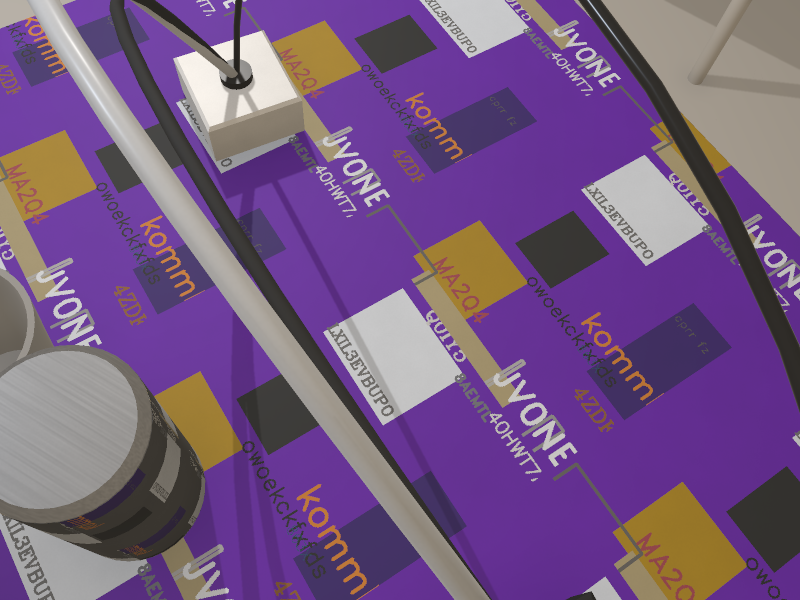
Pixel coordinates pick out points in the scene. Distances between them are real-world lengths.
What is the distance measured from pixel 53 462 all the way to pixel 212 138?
23.7 cm

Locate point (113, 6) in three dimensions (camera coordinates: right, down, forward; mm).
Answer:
(-100, -102, 264)

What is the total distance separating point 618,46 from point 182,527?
0.977 ft

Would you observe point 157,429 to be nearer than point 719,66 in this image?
Yes

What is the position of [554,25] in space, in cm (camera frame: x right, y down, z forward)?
(10.9, -19.4, 53.4)

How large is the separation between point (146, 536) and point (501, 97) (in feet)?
1.129

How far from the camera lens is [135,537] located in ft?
1.049

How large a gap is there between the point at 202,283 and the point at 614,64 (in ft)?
1.033

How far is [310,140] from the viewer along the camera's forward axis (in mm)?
480

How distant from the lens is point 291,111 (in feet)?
1.505

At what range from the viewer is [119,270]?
0.433 metres

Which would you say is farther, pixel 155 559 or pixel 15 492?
pixel 155 559

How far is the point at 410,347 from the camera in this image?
16.67 inches

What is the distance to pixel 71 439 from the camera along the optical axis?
269mm

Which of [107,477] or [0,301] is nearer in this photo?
[107,477]

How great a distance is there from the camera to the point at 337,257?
0.445 meters

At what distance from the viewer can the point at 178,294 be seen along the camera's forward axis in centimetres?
42.9
